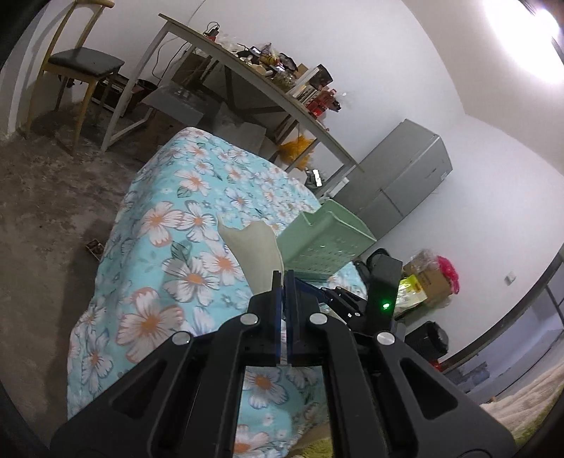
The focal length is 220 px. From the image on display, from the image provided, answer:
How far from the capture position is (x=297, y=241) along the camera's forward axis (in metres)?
0.317

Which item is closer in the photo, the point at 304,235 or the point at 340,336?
the point at 340,336

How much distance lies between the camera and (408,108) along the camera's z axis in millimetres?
2048

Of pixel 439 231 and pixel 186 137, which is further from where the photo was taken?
pixel 439 231

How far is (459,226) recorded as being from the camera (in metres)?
1.761

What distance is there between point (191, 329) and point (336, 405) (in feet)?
0.603

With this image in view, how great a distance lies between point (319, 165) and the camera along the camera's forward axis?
237.2cm

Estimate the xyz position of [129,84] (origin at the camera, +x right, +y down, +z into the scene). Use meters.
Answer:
(-0.684, -0.625, 0.627)

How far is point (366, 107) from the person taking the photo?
80.35 inches

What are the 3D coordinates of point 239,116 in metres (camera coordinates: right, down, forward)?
(-0.310, -0.770, 1.393)

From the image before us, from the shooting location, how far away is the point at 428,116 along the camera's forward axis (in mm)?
2106

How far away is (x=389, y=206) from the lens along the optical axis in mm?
2144

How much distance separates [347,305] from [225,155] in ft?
1.471

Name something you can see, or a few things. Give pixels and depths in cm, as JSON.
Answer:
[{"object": "pale slab", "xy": [253, 254], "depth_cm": 13.4}]

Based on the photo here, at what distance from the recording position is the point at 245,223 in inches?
15.33

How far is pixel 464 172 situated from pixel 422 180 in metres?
0.710

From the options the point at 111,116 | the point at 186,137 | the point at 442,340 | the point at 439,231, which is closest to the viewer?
the point at 186,137

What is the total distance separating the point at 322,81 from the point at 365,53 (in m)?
0.798
